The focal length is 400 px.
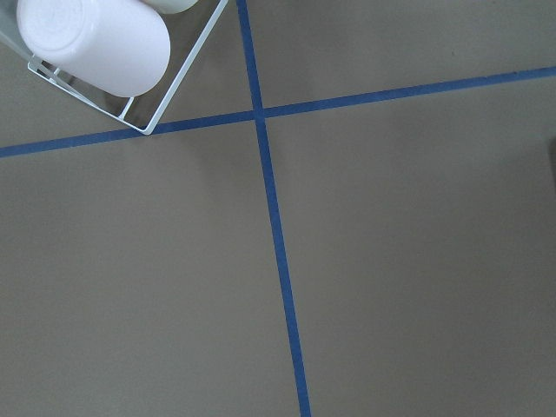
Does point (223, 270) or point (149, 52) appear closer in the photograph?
point (149, 52)

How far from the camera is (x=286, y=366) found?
0.391 meters

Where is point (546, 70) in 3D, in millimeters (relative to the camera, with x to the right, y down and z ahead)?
(275, -144, 413)

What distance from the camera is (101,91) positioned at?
1.313 feet

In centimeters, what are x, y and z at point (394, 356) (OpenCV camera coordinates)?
(11.3, 14.2, 39.4)

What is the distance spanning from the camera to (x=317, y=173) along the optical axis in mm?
402

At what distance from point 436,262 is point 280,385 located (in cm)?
19.4

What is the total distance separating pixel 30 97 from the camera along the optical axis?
1.312 ft

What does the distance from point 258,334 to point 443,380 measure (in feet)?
0.611

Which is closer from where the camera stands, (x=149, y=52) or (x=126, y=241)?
(x=149, y=52)

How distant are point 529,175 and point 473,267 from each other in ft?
0.357

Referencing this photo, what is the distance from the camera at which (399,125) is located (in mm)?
407

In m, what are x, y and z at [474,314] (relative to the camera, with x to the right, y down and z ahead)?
(0.193, 0.102, 0.398)

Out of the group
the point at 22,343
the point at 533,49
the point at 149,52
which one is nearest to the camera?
the point at 149,52

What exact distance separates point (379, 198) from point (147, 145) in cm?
23.6

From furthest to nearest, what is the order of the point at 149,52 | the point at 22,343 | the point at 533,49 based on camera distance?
the point at 533,49, the point at 22,343, the point at 149,52

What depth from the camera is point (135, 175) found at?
398mm

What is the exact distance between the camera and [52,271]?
1.283 feet

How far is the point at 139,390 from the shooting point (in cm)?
38.7

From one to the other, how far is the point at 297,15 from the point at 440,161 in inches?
8.13

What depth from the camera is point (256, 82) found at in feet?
1.332

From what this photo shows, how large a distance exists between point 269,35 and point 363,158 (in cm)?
15.7

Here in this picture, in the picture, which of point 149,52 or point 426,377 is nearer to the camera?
point 149,52
